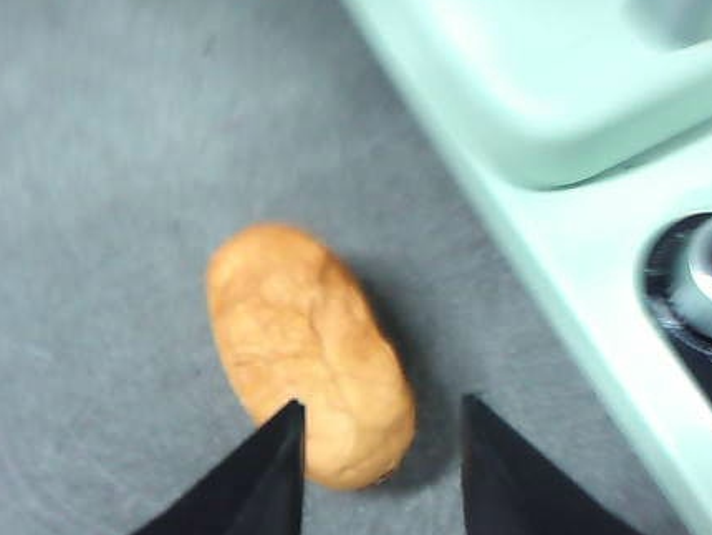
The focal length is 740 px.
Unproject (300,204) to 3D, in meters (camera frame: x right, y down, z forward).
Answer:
(-0.022, -0.026, 0.303)

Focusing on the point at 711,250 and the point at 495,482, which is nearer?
the point at 495,482

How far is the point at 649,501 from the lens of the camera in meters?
0.250

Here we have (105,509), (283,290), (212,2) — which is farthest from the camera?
(212,2)

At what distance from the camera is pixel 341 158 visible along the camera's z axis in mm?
309

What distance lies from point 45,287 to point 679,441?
232 mm

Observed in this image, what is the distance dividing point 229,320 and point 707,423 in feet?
0.471

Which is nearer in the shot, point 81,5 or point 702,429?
point 702,429

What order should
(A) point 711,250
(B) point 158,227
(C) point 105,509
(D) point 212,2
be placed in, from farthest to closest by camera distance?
(D) point 212,2 → (B) point 158,227 → (C) point 105,509 → (A) point 711,250

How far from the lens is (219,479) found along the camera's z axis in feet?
0.311

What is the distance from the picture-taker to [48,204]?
0.310m

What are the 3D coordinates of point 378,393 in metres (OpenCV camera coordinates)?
(0.007, 0.038, 0.224)

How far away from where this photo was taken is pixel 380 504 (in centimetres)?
25.6

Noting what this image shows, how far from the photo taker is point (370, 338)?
0.763 ft

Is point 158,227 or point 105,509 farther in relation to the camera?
point 158,227

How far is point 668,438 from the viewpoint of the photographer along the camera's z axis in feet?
0.676

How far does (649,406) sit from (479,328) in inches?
3.11

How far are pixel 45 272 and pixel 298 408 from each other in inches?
8.34

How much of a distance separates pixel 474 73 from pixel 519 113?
19 mm

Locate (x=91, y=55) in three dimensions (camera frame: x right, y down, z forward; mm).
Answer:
(-119, -96, 338)

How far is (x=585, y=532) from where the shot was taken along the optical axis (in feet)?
0.263

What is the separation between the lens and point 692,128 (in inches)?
9.36

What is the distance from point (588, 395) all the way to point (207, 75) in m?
0.208
